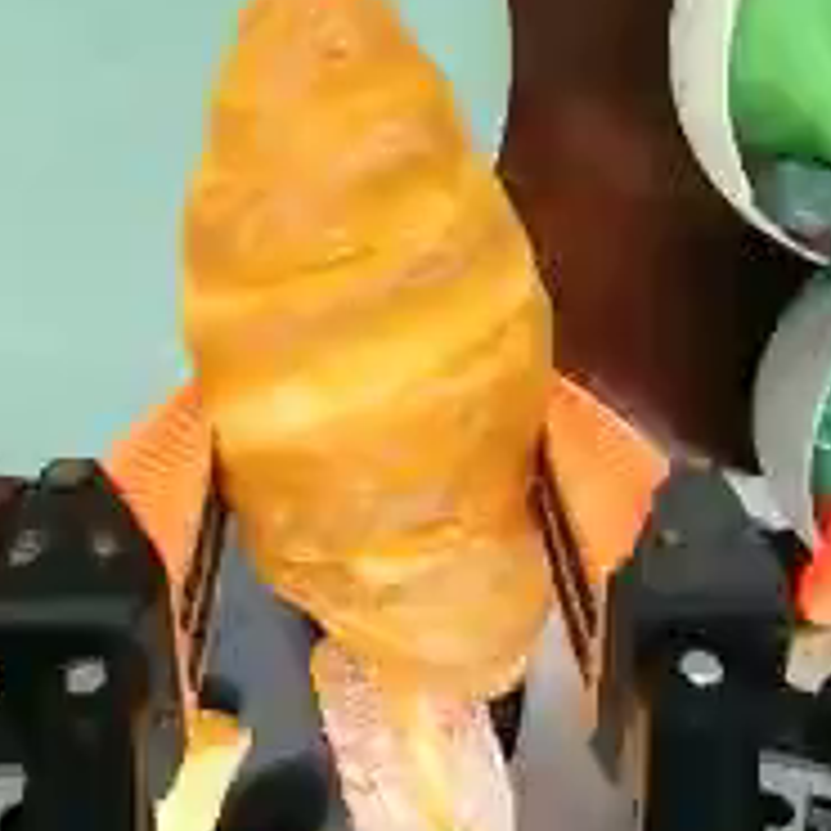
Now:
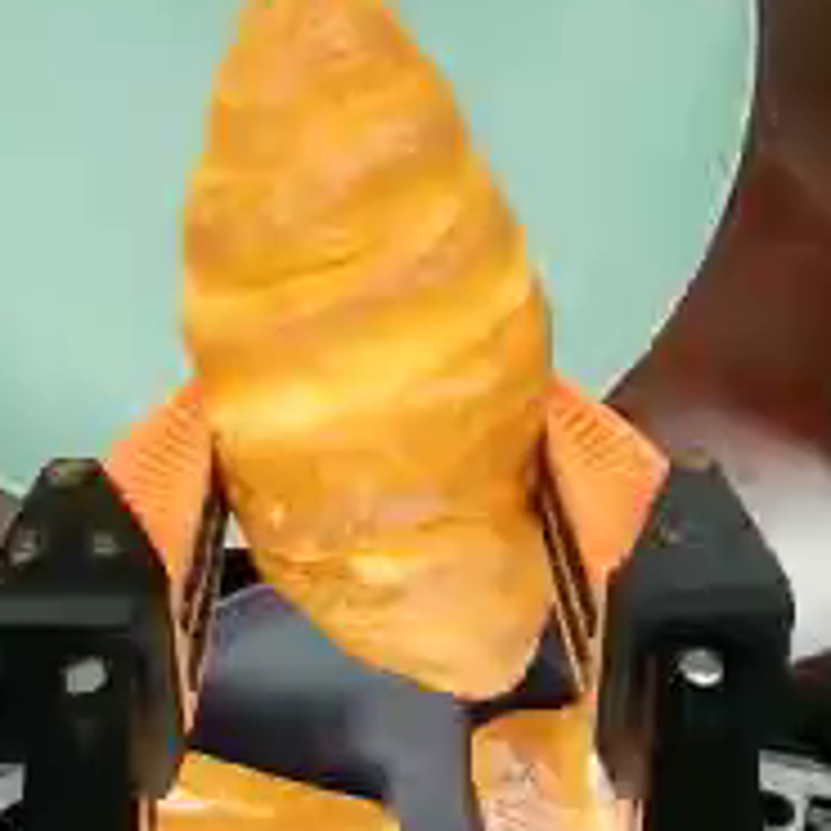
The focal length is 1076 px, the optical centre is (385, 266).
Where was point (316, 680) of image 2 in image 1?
hidden
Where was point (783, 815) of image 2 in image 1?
on the gripper
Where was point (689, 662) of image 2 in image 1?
on the gripper
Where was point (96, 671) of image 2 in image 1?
on the gripper
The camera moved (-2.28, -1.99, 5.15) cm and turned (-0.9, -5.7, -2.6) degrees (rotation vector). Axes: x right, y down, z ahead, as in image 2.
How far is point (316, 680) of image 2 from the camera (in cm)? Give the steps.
In image 1: hidden, so can't triangulate
Estimated depth ≈ 34.7 cm
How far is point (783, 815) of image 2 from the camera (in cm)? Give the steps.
In image 1: it moves with the camera, so can't triangulate
Estimated depth ≈ 11.8 cm
